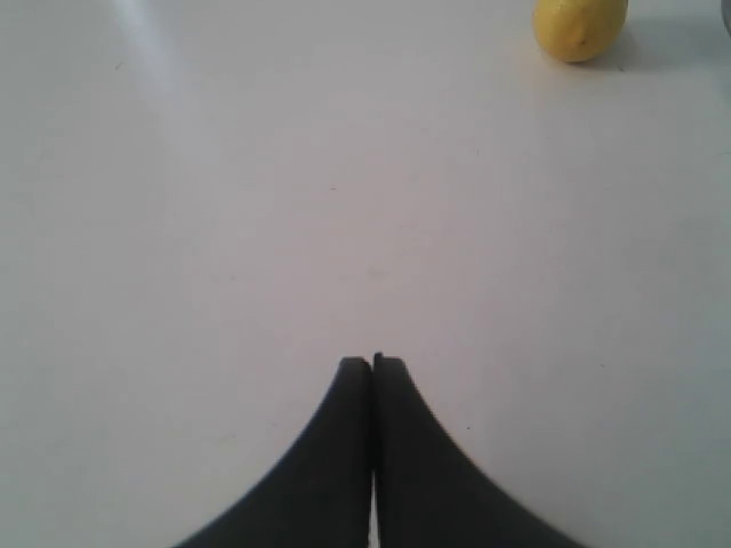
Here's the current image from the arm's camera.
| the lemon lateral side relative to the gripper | Right. |
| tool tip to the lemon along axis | 0.263 m. |
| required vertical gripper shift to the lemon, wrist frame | 0.078 m up. |
